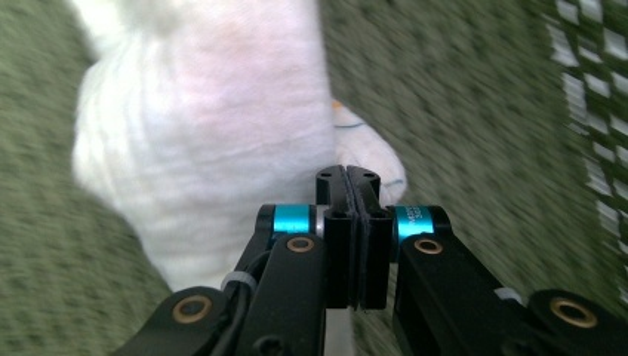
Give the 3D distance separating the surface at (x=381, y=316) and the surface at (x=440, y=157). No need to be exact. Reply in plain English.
The segment joining the surface at (x=381, y=316) and the surface at (x=440, y=157) has a length of 69 mm.
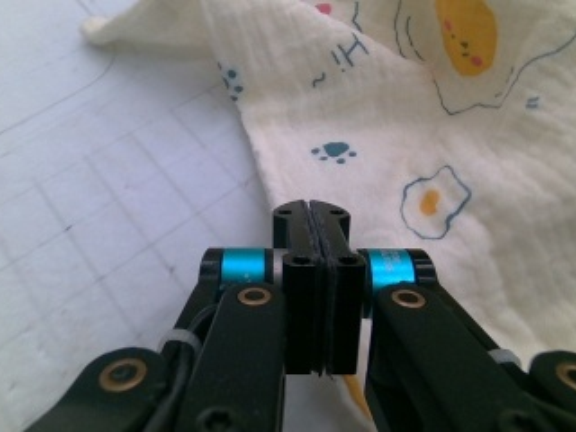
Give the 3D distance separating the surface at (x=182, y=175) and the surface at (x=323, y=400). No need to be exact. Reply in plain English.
The segment joining the surface at (x=182, y=175) and the surface at (x=323, y=400) has a length of 94 mm.
